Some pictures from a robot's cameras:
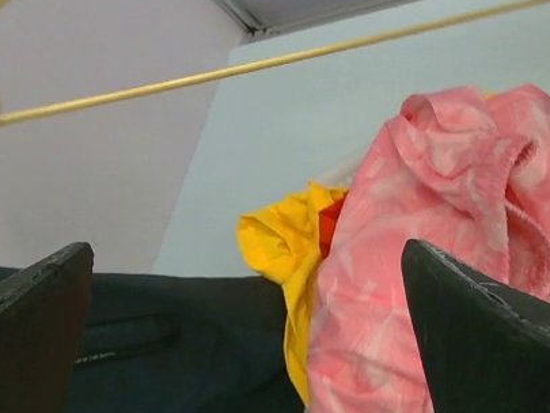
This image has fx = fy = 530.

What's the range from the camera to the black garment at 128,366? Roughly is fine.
41 centimeters
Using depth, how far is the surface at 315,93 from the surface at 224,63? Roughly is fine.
26 centimeters
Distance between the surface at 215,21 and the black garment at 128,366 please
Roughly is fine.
74 centimeters
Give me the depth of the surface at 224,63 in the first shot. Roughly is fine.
100 centimeters
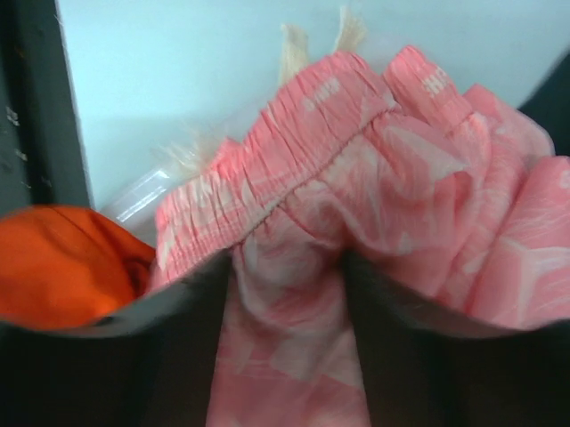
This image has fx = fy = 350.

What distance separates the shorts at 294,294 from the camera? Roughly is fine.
13 centimeters
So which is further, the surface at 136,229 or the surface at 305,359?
the surface at 136,229
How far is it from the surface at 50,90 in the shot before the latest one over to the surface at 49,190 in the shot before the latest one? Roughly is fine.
14 centimeters
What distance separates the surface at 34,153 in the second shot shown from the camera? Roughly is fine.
26 centimeters
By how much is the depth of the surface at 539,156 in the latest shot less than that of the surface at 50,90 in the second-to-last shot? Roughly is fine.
58 centimeters
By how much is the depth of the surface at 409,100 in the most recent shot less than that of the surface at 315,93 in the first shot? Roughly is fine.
66 centimeters
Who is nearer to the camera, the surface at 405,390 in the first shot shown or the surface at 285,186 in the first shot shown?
the surface at 405,390 in the first shot shown
